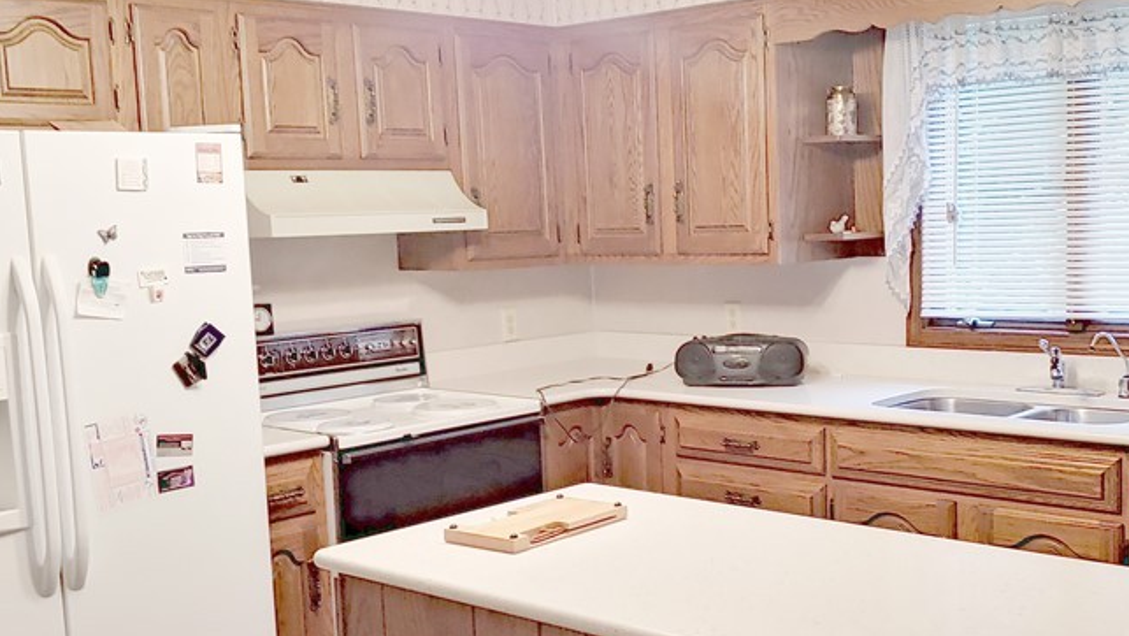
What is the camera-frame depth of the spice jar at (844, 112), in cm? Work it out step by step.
Edge pixels: (841, 85), (842, 140)
Real size across the view ≈ 17.5 cm
Apparent size = sqrt((842 - 841)^2 + (140 - 85)^2) = 55 px
Focal length ≈ 1300 px
Distance = focal length * real size / apparent size = 1300 * 17.5 / 55 = 413.6 cm
